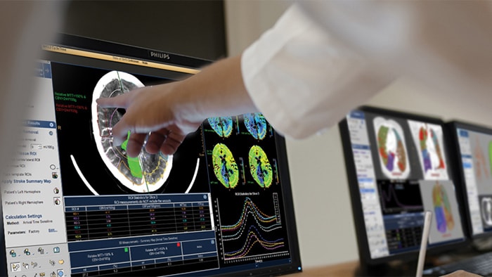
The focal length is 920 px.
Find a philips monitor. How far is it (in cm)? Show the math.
Pixel: (399, 184)
Edges: (381, 108), (416, 259)
Span in pixels = sqrt((416 - 381)^2 + (259 - 108)^2) = 155 px
True span ≈ 33.0 cm
Depth = focal length * true span / span in pixels = 920 * 33.0 / 155 = 195.9 cm
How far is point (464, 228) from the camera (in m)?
2.184
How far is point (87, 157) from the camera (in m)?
1.305
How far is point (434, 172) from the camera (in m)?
2.123
